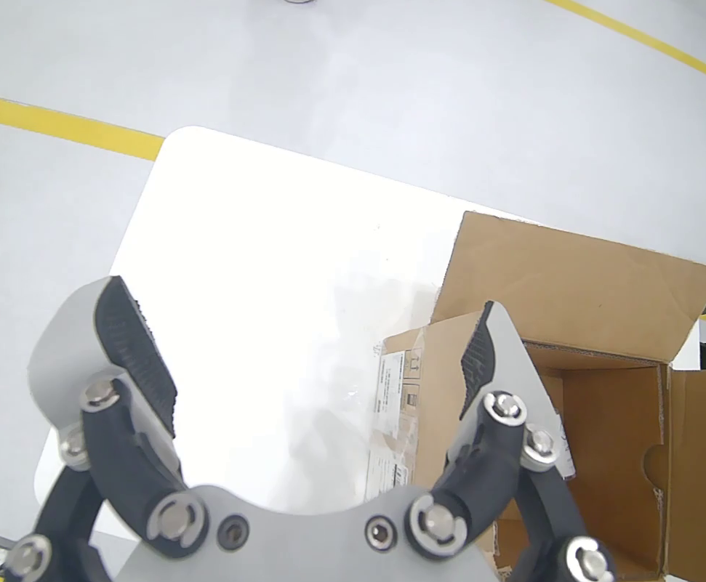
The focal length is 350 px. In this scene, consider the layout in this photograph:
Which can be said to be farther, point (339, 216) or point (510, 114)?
point (510, 114)

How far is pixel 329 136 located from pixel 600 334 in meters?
1.193

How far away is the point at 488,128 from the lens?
151.3cm

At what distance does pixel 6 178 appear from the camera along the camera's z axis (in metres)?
1.019

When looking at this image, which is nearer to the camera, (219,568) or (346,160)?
(219,568)

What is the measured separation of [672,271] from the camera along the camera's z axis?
385 millimetres

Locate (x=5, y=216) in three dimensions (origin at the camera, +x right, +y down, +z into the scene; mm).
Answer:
(-1166, -254, 993)

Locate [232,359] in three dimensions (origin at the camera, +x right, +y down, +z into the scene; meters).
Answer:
(-0.169, 0.096, 0.472)

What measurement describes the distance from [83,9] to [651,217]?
8.492ft

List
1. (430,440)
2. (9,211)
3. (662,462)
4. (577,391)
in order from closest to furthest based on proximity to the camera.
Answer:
(430,440) → (662,462) → (577,391) → (9,211)

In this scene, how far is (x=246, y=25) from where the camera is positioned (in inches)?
53.77

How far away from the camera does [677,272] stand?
1.269 ft

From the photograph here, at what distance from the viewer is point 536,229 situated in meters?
0.352

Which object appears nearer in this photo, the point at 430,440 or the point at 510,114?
the point at 430,440

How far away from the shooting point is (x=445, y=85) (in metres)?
1.514

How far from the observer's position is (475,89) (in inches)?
60.85

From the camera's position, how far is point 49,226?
3.349ft

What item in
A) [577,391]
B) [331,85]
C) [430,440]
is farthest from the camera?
[331,85]

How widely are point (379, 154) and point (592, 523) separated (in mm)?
1250

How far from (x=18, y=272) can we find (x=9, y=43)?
0.981 m

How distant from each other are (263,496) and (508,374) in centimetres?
45.5

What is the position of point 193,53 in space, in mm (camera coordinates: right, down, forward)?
(-633, -952, 1283)

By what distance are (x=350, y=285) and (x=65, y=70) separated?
1514 millimetres
